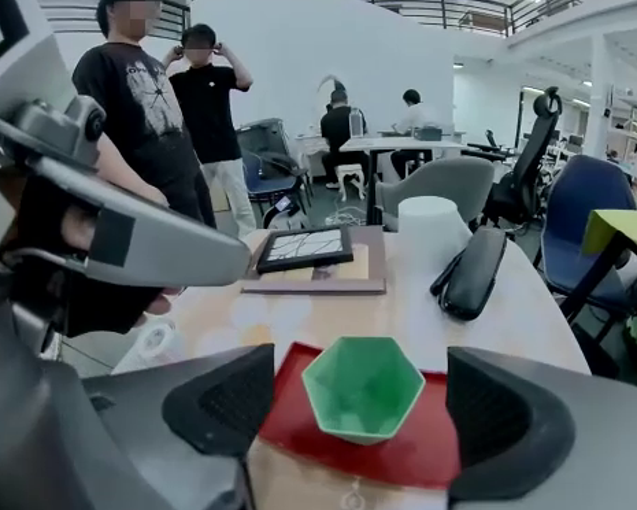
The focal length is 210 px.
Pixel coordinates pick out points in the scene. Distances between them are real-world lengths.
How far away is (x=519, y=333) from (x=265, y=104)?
10.527ft

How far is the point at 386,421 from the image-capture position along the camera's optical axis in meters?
0.146

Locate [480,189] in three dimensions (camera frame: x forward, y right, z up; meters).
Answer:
(0.511, 0.507, 0.208)

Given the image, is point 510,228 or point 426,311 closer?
point 426,311

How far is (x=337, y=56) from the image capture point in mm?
1948

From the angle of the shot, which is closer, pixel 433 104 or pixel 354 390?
pixel 354 390

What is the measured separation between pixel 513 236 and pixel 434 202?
1643 millimetres

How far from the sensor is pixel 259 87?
7.372 feet

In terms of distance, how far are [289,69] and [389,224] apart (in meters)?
2.668

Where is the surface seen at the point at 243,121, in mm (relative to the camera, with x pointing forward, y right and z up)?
(2535, -1103, 1812)

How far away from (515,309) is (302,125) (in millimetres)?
2990

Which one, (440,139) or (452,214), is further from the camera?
(440,139)

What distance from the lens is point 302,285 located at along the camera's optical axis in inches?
11.95

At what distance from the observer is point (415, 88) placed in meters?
1.975

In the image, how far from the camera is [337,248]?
0.324 metres

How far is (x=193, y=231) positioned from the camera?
0.084 m

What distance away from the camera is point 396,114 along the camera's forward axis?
221.0 cm
